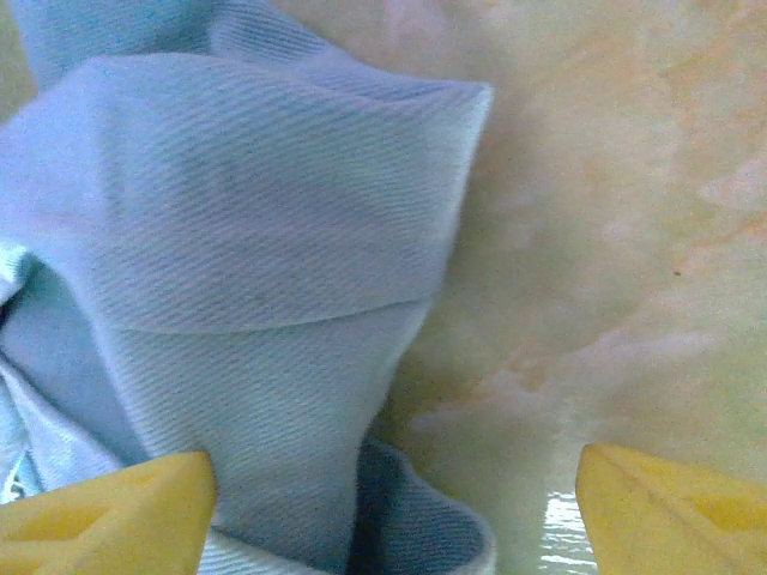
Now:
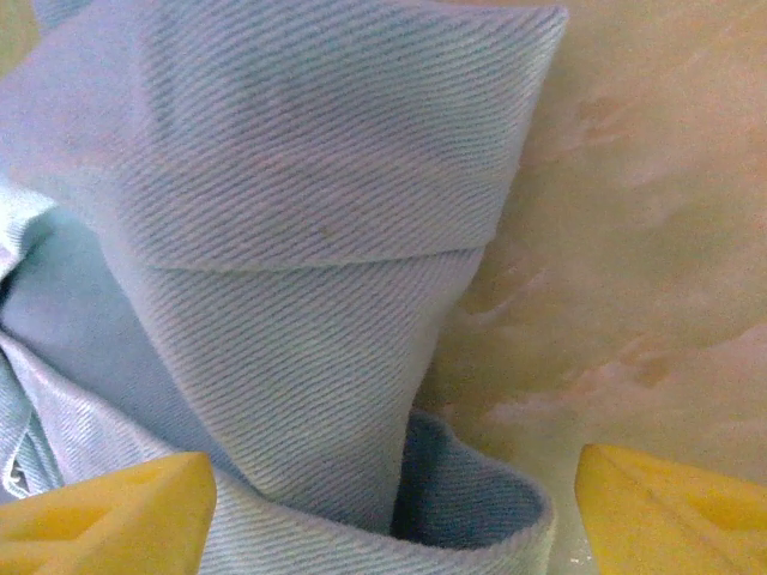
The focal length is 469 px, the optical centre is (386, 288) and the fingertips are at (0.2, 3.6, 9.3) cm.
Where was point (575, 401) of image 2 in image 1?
[475, 408]
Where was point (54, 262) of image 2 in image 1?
[46, 295]
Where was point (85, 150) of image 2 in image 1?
[52, 218]
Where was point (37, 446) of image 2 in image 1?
[36, 464]
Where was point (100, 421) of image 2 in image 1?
[81, 450]
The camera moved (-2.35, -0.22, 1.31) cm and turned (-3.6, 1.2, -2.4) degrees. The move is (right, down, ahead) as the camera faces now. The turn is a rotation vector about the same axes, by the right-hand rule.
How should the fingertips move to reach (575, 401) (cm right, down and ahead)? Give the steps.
In image 1: (475, 408)
Lens distortion: small
Without the rotation = (475, 408) rotated by (3.6, -1.2, 2.4) degrees = (459, 380)
Shift in x = 459 - 575 = -116 px
Pixels from centre = 459 - 386 = 73 px
Depth = (focal length * move right - pixels from centre * move ahead) / shift = (469 * (-2.35) - 73 * 1.31) / (-116) = (-1102.15 - 95.63) / (-116) = -1197.78 / (-116) = 10.3 cm
Right of the camera = (x - centre x) * depth / focal length = (575 - 386) * 10.3 / 469 = 4.2 cm
Down from the camera = (y - centre y) * depth / focal length = (401 - 288) * 10.3 / 469 = 2.5 cm
From the fingertips = (right, down, depth) - fingertips = (4.2, 2.5, 10.3) - (0.2, 3.6, 9.3) = (4.0, -1.1, 1.0) cm
Between the fingers? maybe
